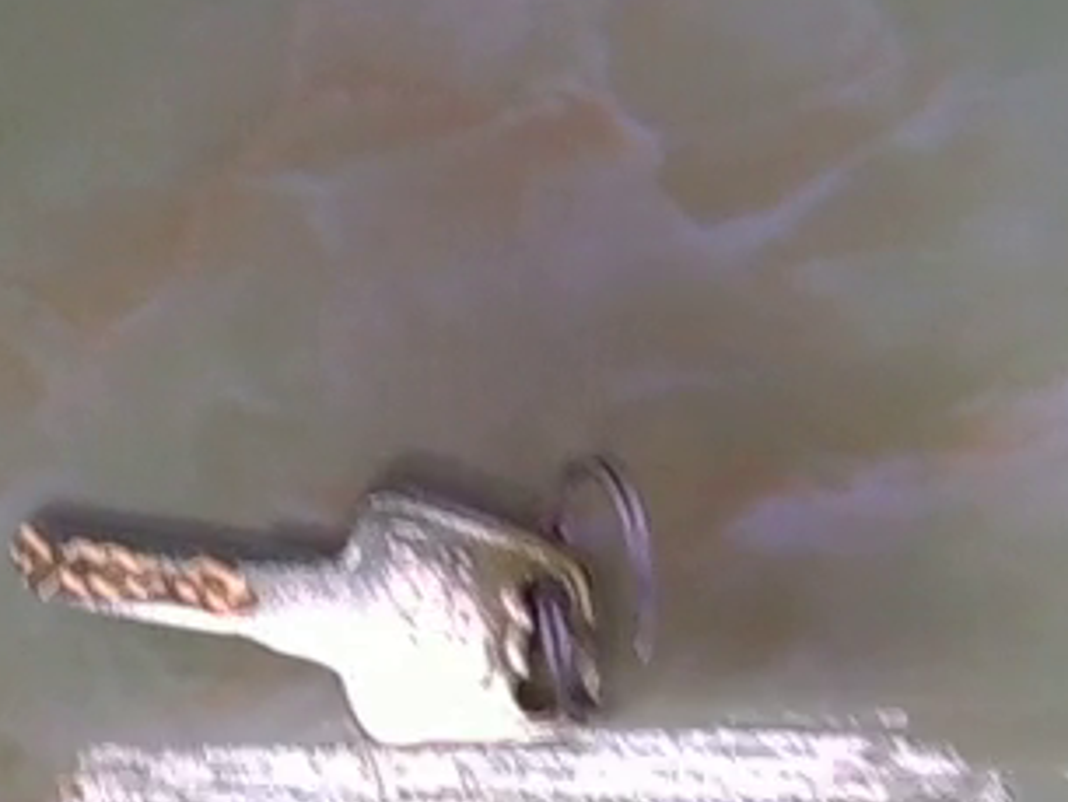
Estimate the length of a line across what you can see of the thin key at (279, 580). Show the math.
Real span ~ 4.5 cm
Opposite edges: (49, 511), (535, 657)
Span in the image = sqrt((535 - 49)**2 + (657 - 511)**2) = 507 px
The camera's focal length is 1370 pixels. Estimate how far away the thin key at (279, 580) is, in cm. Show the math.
Distance = focal length * real span / span in the image = 1370 * 4.5 / 507 = 12.2 cm
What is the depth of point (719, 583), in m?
0.113
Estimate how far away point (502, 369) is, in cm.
11.0
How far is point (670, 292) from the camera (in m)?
0.107
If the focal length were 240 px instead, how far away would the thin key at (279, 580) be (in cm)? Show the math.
Distance = focal length * real span / span in the image = 240 * 4.5 / 507 = 2.1 cm
